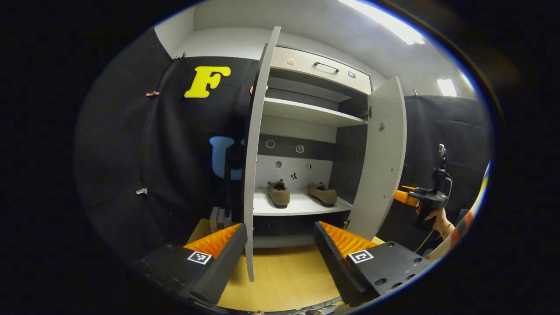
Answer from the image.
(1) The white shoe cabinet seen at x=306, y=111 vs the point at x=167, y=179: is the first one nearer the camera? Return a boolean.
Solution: true
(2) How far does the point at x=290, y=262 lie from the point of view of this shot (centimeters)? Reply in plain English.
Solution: The camera sees the point at x=290, y=262 at a depth of 51.9cm.
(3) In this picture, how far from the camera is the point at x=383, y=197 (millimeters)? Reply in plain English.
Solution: In camera coordinates, the point at x=383, y=197 has a depth of 418mm.
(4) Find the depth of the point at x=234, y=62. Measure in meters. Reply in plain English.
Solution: In this image, the depth of the point at x=234, y=62 is roughly 0.712m.
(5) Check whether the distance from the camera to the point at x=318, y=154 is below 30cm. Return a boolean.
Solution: false
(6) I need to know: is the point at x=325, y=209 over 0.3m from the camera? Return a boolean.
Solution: true
